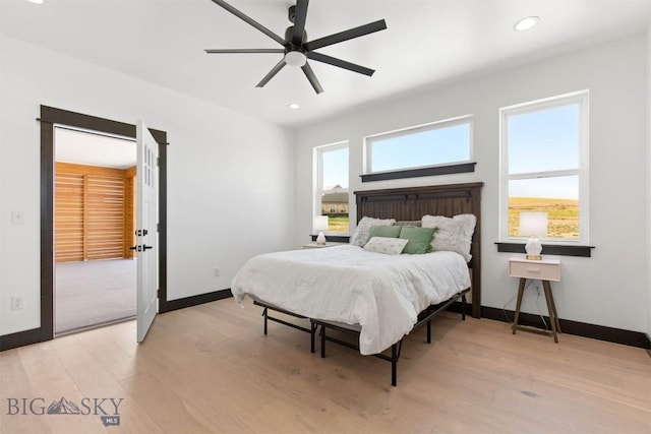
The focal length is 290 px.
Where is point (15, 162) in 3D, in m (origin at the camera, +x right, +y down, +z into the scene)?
(-2.79, -0.49, 2.65)

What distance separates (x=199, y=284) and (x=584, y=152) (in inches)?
187

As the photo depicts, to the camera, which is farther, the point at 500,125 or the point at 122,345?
the point at 500,125

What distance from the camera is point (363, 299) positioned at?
193 centimetres

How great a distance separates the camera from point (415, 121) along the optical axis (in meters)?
4.00

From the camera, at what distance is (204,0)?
2.19 meters

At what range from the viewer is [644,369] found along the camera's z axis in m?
2.23

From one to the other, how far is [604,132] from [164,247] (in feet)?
16.1

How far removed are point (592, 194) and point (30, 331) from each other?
214 inches

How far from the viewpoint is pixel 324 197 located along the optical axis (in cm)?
525

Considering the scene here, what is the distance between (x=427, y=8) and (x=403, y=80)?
123 centimetres

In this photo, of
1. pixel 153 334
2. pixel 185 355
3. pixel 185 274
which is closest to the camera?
pixel 185 355

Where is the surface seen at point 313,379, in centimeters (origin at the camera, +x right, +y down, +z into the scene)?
(-8, 116, 210)

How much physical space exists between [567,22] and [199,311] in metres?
4.76

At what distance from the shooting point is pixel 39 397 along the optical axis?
1.88m

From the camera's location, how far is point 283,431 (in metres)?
1.58

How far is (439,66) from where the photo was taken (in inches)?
125

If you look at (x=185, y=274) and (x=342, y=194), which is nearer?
(x=185, y=274)

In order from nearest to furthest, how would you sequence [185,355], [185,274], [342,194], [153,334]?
[185,355] → [153,334] → [185,274] → [342,194]

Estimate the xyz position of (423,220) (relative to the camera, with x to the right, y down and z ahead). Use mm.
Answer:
(1221, 38, 3658)

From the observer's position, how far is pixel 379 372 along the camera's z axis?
7.22ft

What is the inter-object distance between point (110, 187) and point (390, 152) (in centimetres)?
807
